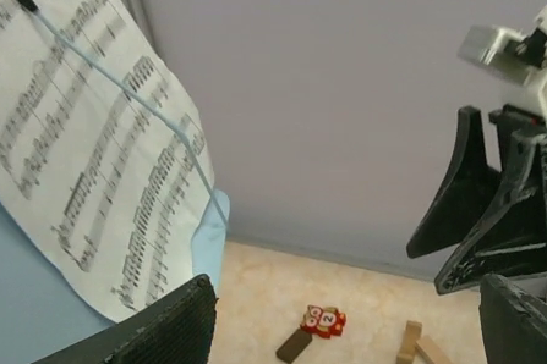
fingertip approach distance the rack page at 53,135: 129 mm.
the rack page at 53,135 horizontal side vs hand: Left.
